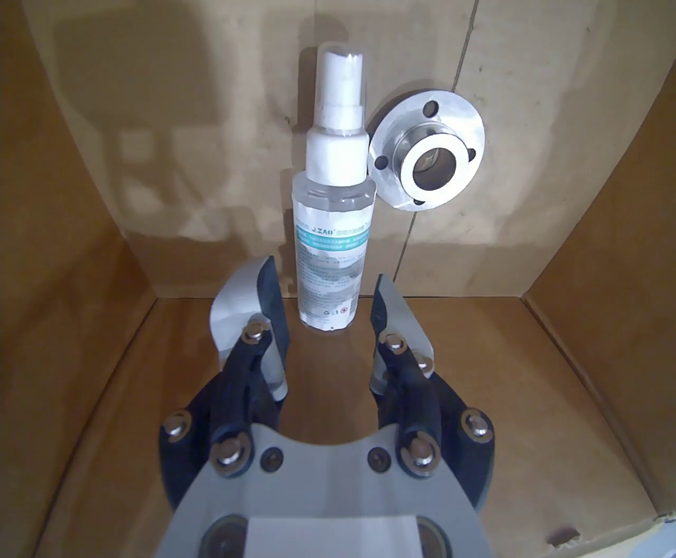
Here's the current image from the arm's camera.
How far does the camera sit from the box @ [80, 211]? -> 118 millimetres.
How far does the camera sit from point [273, 236]? -> 155 millimetres.
How far does the camera sit from point [101, 494]? -> 98 millimetres.
How far does the camera sit from point [318, 150]? -> 100 millimetres.
How far does the camera sit from point [534, 430]? -> 128 millimetres.
How far does the camera sit from point [435, 361]? -> 158 millimetres.
i need the depth for point [340, 438] -> 123 millimetres.
What is the true 3D distance from point [273, 236] to the box @ [80, 211]? -> 98 millimetres.
